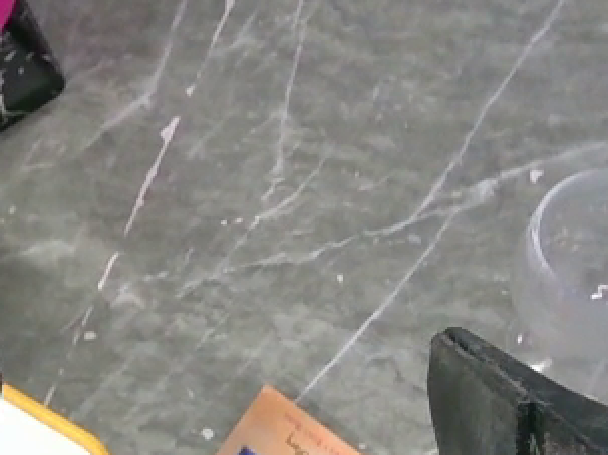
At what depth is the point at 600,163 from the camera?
515 millimetres

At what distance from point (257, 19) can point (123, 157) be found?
150 mm

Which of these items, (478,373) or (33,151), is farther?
(33,151)

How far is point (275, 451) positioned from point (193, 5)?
0.361 metres

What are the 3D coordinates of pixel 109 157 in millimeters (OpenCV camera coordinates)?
(-149, -53, 593)

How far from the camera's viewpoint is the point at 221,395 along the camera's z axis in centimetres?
50.3

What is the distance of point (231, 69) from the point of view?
60.1 centimetres

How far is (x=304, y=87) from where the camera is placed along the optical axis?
581 mm

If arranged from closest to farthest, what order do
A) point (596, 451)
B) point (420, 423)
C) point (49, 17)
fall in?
1. point (596, 451)
2. point (420, 423)
3. point (49, 17)

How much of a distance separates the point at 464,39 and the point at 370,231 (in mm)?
159

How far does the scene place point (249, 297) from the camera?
525 mm

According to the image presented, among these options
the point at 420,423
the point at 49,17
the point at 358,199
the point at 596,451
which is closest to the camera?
the point at 596,451

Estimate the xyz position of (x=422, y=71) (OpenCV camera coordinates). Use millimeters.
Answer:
(82, -110, 566)

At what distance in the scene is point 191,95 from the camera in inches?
23.59

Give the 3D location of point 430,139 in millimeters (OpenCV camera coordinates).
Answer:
(85, -60, 544)

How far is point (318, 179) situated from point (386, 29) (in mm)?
128

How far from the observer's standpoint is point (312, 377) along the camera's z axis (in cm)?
49.6

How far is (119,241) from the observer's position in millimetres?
562

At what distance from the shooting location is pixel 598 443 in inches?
3.53

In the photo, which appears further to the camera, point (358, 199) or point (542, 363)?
point (358, 199)

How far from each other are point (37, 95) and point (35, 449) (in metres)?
0.327

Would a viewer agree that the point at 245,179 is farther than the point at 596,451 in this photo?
Yes

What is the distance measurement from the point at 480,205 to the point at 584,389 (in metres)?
0.130
